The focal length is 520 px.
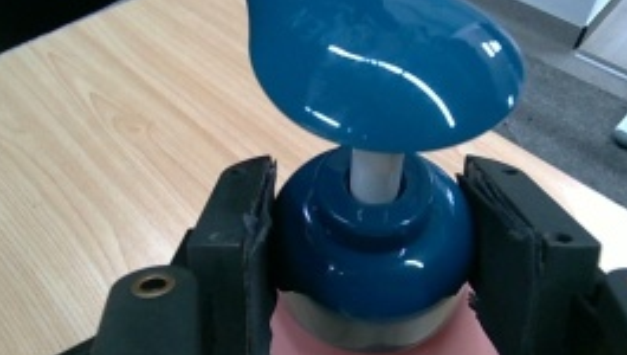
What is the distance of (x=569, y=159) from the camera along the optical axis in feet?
4.054

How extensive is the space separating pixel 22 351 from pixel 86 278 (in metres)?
0.052

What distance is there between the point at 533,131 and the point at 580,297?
1.338 metres

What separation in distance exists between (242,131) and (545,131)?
1.104m

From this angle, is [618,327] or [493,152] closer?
[618,327]

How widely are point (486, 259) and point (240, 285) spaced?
42mm

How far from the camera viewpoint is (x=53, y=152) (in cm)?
38.9

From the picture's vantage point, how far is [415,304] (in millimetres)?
77

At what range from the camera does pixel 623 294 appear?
0.064 metres

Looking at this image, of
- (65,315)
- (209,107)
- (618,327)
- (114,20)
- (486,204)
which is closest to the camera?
(618,327)

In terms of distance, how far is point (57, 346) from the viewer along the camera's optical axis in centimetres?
29.4

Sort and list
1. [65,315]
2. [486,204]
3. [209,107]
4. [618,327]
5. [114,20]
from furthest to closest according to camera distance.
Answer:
[114,20] > [209,107] > [65,315] > [486,204] > [618,327]

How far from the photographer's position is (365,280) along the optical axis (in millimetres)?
76

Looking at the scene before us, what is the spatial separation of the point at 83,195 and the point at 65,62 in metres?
0.160

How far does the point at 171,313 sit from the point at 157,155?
342mm

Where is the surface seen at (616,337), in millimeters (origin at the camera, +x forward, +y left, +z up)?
(62, -37, -20)

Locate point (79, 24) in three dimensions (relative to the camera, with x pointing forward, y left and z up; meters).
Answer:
(0.495, 0.225, 0.147)

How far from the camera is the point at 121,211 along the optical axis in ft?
1.164

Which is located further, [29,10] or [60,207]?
[29,10]

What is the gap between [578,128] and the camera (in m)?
1.301

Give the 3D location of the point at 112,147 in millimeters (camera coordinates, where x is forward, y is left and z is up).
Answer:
(392, 152, 23)

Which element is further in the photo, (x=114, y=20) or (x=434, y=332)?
(x=114, y=20)

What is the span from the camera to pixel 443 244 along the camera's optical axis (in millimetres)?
80
